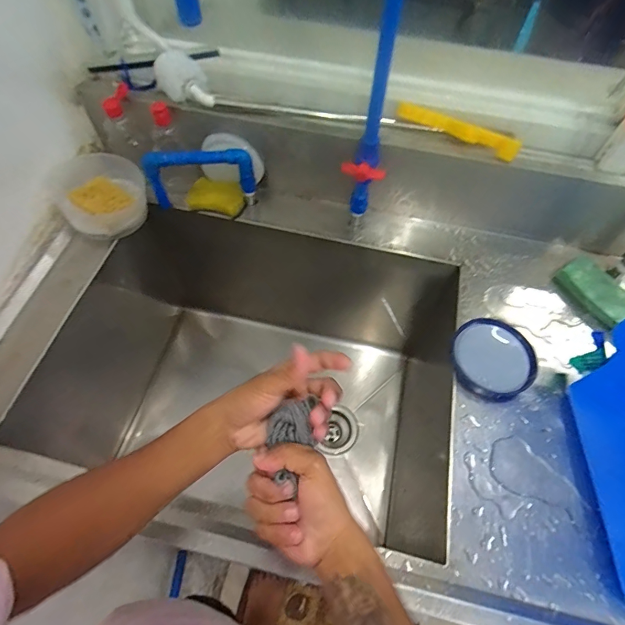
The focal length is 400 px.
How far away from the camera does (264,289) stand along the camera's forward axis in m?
1.18

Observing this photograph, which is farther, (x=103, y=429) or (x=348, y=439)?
(x=348, y=439)

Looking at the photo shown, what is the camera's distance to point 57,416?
64.8 centimetres

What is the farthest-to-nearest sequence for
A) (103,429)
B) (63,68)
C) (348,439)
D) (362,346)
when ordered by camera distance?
1. (362,346)
2. (348,439)
3. (103,429)
4. (63,68)

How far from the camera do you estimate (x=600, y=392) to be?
1.680 ft

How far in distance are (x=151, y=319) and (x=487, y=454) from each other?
0.79 metres

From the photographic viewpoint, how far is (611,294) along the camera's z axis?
65.2cm

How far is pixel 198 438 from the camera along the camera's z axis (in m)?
0.40

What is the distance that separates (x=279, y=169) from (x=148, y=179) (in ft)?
0.75

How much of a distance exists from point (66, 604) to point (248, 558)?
84.4 centimetres

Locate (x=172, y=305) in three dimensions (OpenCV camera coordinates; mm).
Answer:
(-369, -19, 1058)

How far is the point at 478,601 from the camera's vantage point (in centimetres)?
46.0

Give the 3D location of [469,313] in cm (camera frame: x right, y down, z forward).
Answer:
(25.9, 0.2, 66.3)

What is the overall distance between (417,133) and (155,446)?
61.0cm

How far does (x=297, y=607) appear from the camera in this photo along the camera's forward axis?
3.814 feet

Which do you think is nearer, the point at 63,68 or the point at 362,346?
the point at 63,68

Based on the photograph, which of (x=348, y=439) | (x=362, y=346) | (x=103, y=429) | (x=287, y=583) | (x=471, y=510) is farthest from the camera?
(x=287, y=583)

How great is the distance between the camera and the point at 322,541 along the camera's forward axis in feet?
1.14

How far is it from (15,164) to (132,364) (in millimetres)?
478

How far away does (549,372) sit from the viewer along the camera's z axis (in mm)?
612

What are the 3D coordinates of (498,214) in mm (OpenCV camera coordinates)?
(337, -177, 728)

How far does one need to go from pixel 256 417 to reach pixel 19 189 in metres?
0.56

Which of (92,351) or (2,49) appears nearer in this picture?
(2,49)
